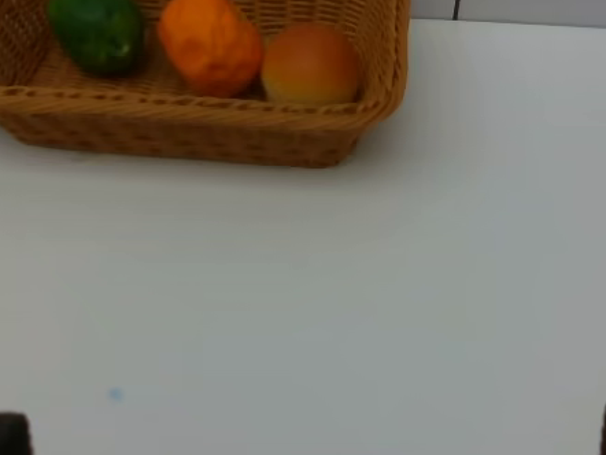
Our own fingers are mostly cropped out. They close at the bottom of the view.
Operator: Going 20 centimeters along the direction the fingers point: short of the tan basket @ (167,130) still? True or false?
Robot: True
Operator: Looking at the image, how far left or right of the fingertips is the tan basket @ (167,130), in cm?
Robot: left by 7.3
